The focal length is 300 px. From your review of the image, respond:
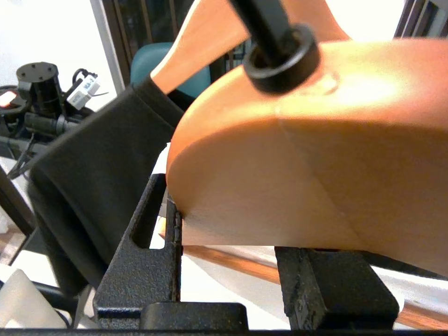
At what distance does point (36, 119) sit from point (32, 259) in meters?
0.26

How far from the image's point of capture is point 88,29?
1.32m

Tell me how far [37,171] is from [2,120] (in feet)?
0.73

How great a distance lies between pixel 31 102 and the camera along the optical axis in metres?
0.41

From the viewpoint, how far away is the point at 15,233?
4.423ft

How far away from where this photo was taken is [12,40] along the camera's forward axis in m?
1.21

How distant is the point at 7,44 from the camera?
3.878ft

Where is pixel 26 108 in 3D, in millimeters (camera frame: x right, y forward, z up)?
(-292, 425, 89)

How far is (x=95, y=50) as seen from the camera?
54.71 inches

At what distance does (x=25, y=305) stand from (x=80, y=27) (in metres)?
1.35

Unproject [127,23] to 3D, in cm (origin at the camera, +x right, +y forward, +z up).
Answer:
(-44.8, 136.8, 67.2)

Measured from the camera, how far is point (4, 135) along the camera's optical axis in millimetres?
460

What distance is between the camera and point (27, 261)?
515 millimetres

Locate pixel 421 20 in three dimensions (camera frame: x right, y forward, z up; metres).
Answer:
(0.601, 0.968, 0.454)

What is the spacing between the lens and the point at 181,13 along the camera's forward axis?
1.31 meters
